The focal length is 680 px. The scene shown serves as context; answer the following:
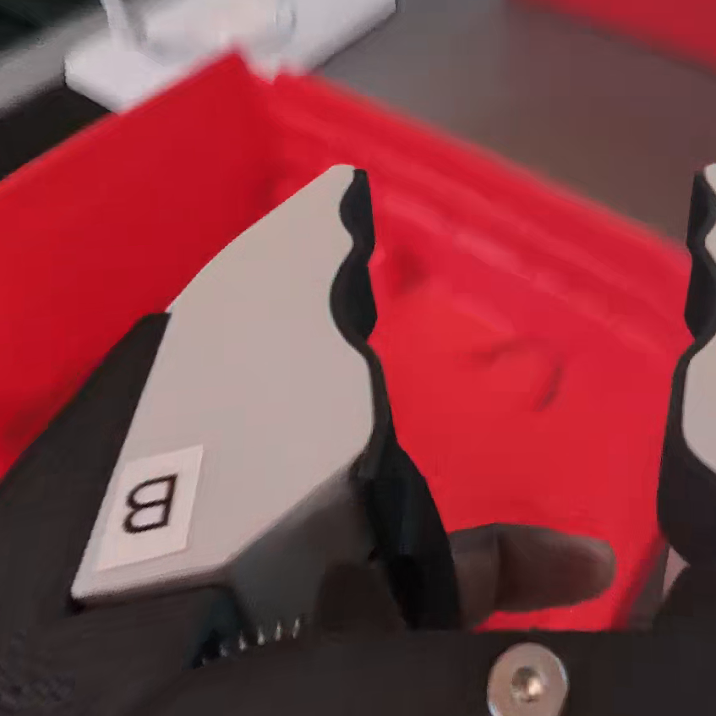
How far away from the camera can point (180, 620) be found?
0.07 meters

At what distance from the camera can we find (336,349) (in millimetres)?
89

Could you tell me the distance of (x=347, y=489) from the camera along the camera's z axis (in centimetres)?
7.5

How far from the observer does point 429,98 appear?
1.498 ft

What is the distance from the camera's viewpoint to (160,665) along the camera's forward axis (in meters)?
0.07
